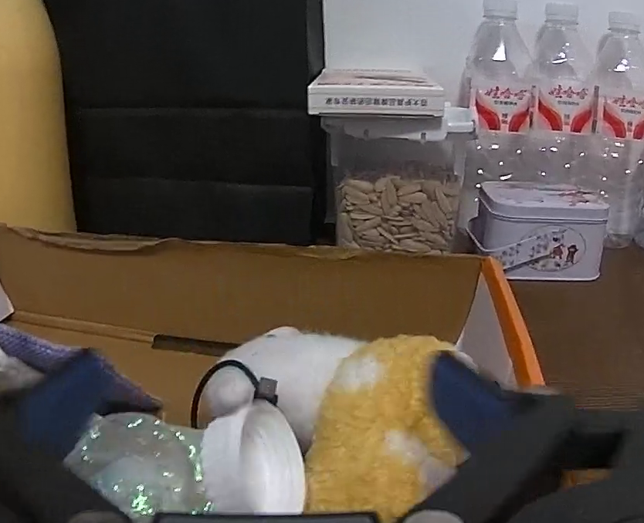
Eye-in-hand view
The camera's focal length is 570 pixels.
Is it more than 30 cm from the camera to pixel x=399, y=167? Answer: Yep
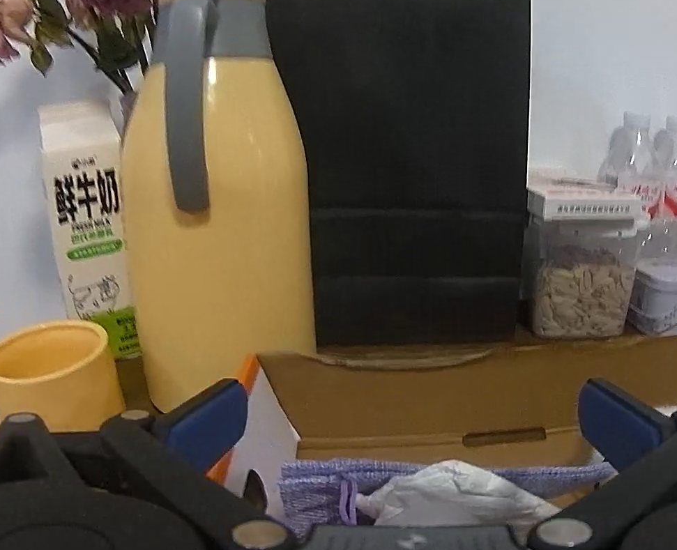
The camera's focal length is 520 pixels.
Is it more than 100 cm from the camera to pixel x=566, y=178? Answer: Nope
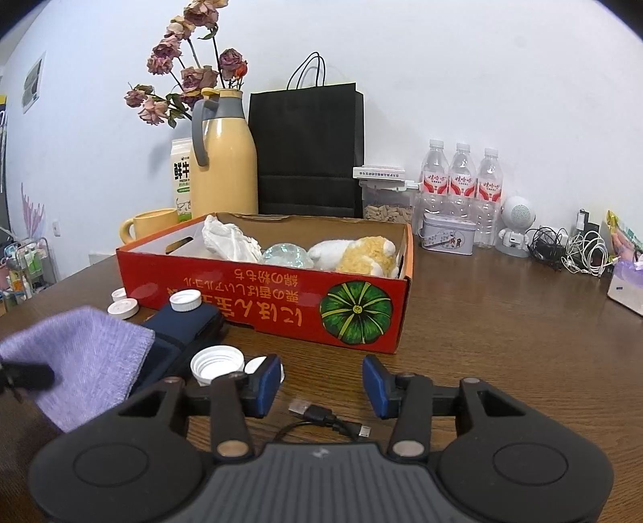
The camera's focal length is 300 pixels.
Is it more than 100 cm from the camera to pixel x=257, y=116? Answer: Nope
